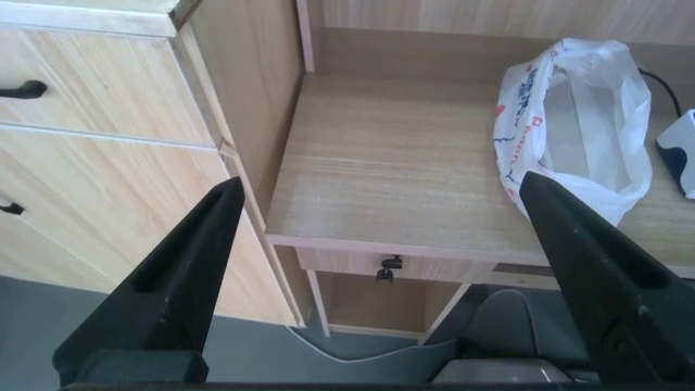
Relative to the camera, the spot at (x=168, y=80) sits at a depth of 326 mm.
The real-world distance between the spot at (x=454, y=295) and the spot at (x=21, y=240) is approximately 893 mm.
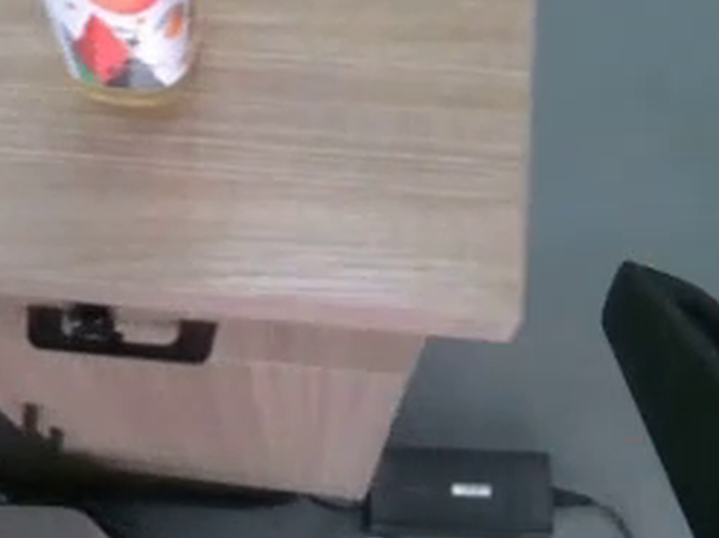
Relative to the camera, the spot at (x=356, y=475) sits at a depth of 893 mm.
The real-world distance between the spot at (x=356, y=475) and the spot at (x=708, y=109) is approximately 751 mm.
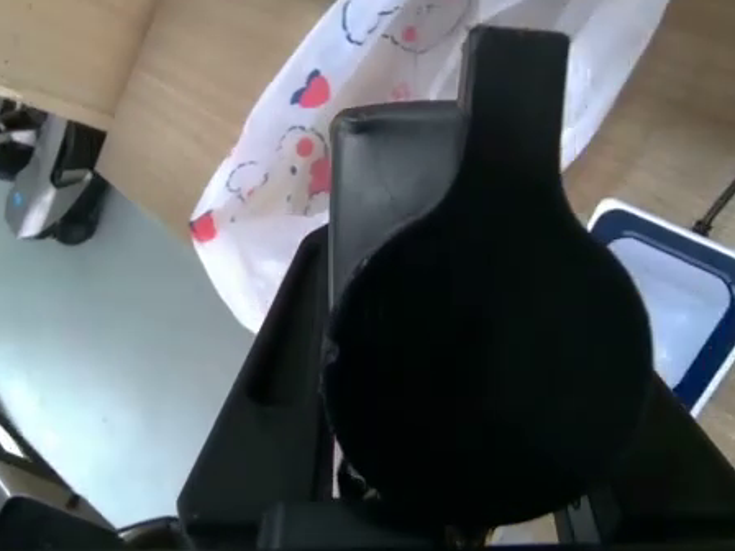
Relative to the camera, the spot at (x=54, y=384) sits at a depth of 1895 mm.
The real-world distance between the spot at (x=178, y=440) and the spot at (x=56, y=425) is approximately 619 mm.
